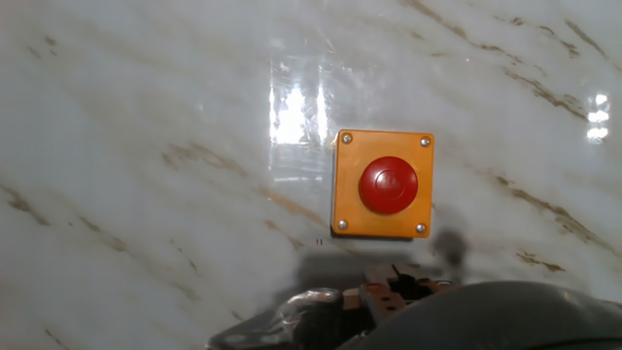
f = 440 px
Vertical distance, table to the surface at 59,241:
0.0 centimetres
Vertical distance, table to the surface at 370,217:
6.4 centimetres
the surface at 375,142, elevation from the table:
6.3 centimetres
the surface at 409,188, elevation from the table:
8.3 centimetres
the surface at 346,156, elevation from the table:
6.3 centimetres
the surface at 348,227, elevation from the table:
6.2 centimetres
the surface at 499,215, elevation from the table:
0.0 centimetres
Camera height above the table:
39.1 centimetres
